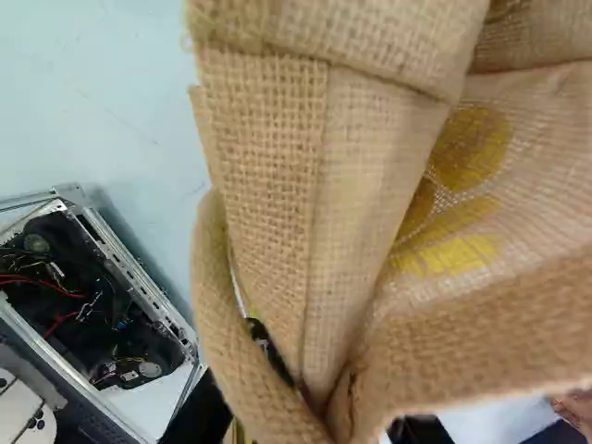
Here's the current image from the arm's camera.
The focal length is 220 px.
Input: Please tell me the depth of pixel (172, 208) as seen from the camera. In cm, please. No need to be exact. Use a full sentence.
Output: From the viewpoint of this photo, pixel (172, 208) is 57cm away.
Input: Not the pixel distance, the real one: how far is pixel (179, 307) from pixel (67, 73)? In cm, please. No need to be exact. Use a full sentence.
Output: The distance from pixel (179, 307) to pixel (67, 73) is 62cm.
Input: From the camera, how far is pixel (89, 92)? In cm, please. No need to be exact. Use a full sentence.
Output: The range from the camera to pixel (89, 92) is 47cm.
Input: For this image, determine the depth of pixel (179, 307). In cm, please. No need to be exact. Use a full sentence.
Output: Measured from the camera, pixel (179, 307) is 66cm away.
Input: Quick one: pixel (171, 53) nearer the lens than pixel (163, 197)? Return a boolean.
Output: True
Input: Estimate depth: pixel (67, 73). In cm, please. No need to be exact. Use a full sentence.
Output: The depth of pixel (67, 73) is 45cm.
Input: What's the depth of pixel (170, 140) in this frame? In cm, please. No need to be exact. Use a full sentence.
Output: The distance between the camera and pixel (170, 140) comes out to 51cm.
